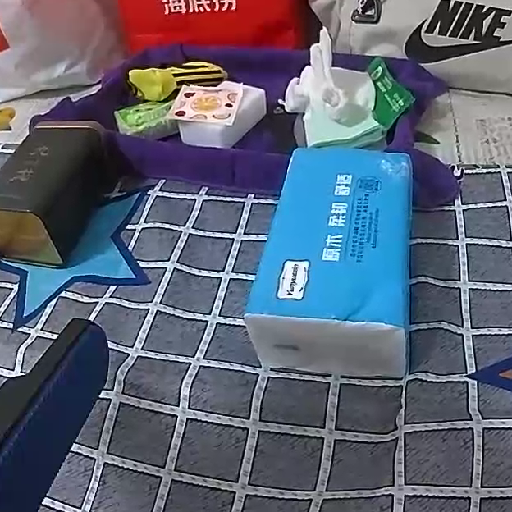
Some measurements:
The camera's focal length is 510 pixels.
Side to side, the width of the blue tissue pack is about 8.5 centimetres.
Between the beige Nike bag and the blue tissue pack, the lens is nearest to the blue tissue pack.
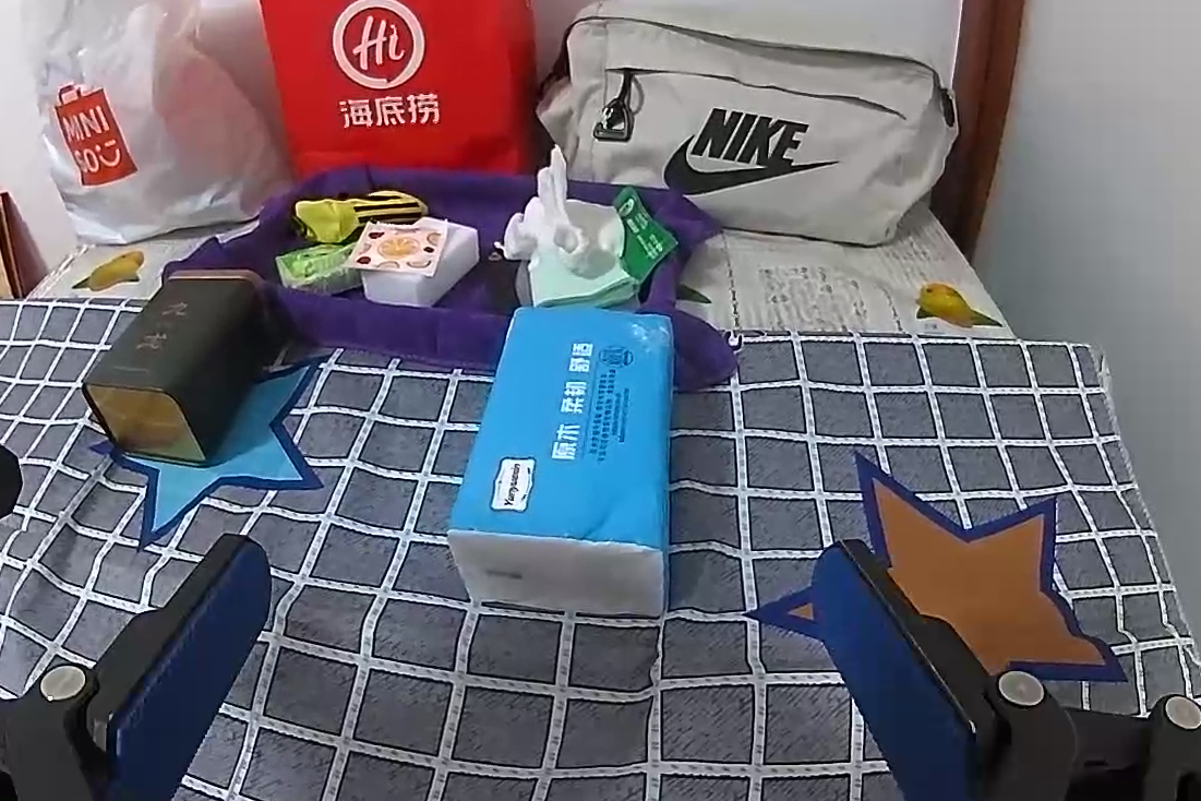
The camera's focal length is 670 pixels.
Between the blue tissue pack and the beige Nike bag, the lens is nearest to the blue tissue pack.
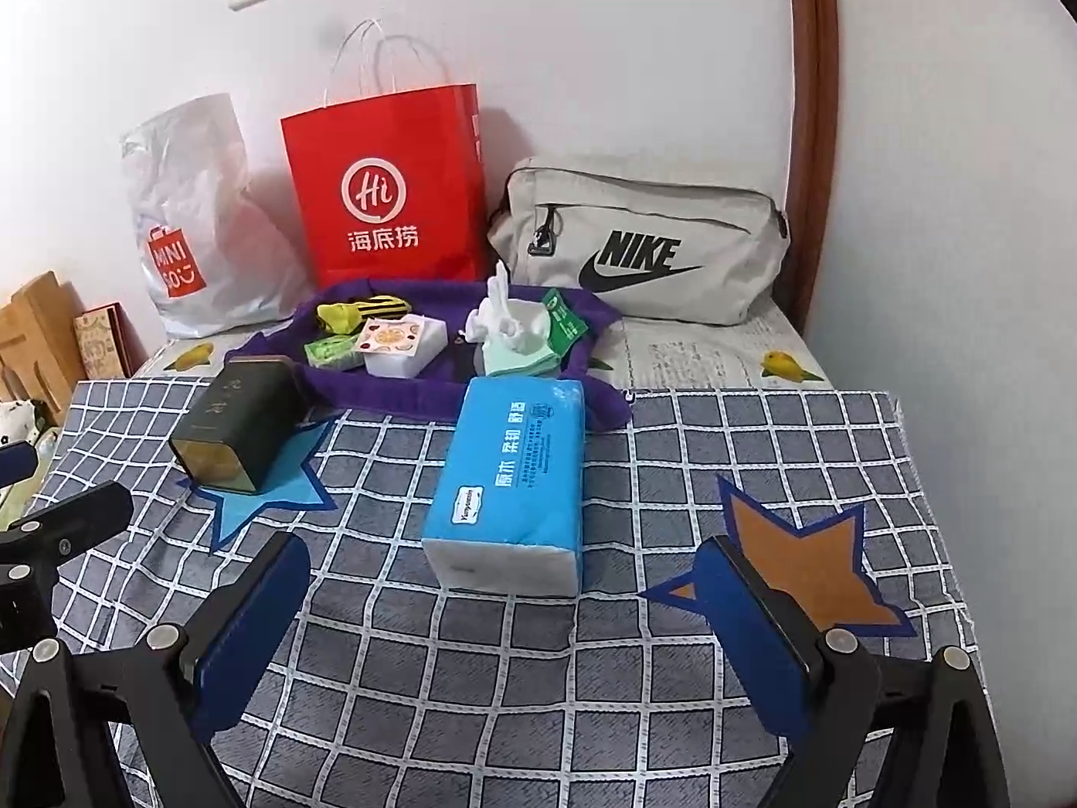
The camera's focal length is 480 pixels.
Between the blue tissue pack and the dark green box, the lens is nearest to the blue tissue pack.
